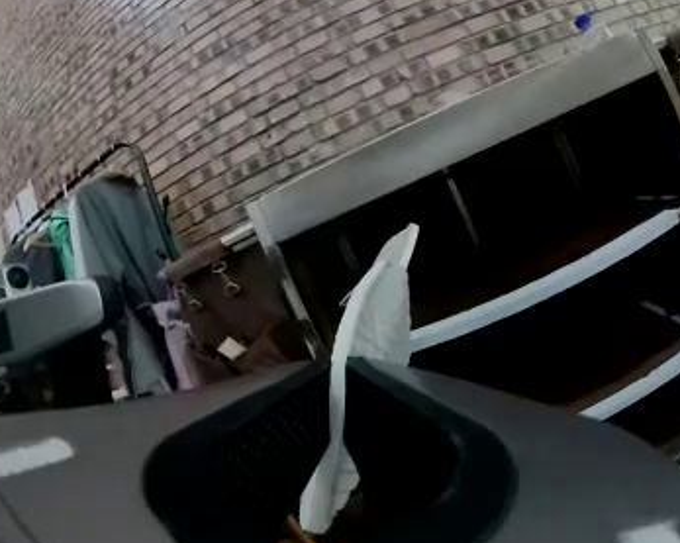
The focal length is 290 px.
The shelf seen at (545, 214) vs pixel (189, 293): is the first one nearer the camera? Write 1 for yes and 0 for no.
0
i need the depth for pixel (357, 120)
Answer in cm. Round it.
I'd say 82 centimetres.
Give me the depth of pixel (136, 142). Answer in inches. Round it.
The depth is 38 inches.
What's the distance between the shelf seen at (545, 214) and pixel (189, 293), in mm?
Best guess: 909 millimetres.
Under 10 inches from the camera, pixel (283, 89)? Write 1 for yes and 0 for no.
0
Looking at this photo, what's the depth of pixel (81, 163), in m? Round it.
Estimated at 1.05 metres.
